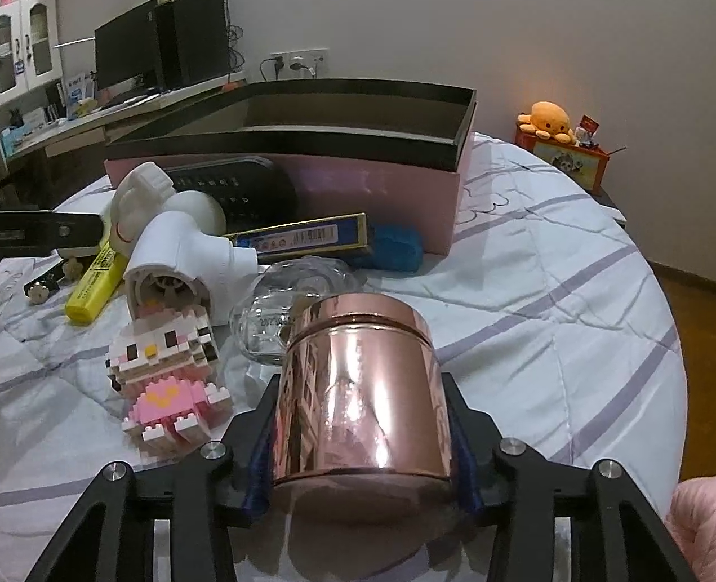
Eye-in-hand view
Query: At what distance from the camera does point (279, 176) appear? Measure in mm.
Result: It's roughly 161 mm from the lens.
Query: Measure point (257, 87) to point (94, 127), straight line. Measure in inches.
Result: It's about 41.0 in.
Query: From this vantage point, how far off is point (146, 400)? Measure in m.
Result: 0.093 m, roughly.
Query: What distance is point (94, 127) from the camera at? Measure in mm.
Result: Maybe 888 mm.
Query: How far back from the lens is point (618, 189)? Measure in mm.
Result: 1112 mm from the camera.
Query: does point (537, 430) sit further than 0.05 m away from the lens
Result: Yes.
